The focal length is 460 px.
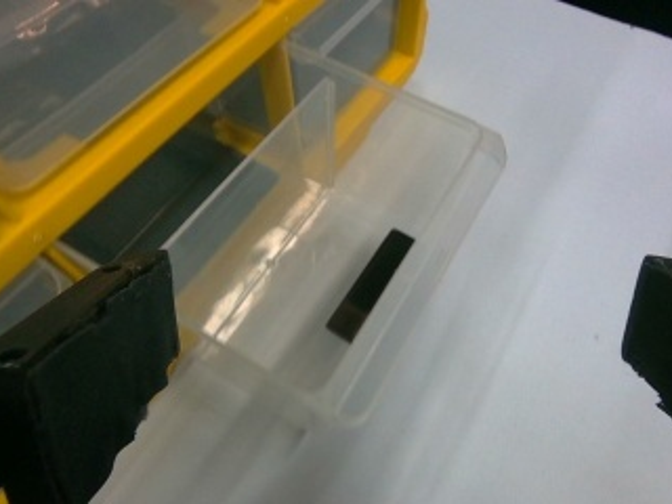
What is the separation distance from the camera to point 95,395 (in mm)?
67

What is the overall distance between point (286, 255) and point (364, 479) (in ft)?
0.40

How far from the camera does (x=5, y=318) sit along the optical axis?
0.13 meters

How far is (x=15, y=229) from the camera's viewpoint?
12.7cm

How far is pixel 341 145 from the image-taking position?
21.8cm

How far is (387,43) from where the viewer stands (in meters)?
0.29

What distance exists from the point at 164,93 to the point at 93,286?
9.8cm

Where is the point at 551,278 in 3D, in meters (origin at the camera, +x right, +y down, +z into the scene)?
(0.120, 0.015, 0.248)

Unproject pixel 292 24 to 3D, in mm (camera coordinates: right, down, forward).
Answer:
(-17, -93, 185)

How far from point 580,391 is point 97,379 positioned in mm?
221

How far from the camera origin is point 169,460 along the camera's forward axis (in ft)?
0.67

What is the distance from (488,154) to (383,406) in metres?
0.12

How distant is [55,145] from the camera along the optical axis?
0.428ft

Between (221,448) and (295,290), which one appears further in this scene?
(295,290)

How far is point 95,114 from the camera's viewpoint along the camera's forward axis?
0.14 m

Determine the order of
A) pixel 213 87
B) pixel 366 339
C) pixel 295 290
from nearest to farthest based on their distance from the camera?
pixel 366 339
pixel 213 87
pixel 295 290

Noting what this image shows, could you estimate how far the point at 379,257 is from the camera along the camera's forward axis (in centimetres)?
21.7

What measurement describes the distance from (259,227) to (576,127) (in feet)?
0.75

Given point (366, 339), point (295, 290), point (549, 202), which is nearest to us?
point (366, 339)

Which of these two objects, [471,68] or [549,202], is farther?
[471,68]

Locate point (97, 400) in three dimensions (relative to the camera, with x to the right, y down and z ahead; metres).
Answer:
(-0.035, 0.022, 0.067)

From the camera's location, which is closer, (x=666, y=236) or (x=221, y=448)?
(x=221, y=448)

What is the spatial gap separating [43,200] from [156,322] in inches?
2.96
